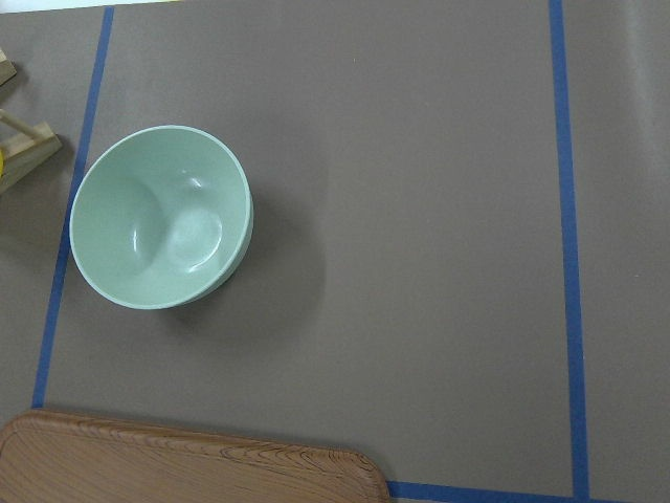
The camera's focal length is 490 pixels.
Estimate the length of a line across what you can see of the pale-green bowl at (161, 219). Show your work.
Actual span ≈ 13.3 cm
Edge pixels: (71, 247), (249, 188)
Apparent span = sqrt((249 - 71)^2 + (247 - 188)^2) = 188 px
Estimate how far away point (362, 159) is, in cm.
38.8
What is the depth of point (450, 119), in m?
0.385
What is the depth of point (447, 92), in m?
0.391
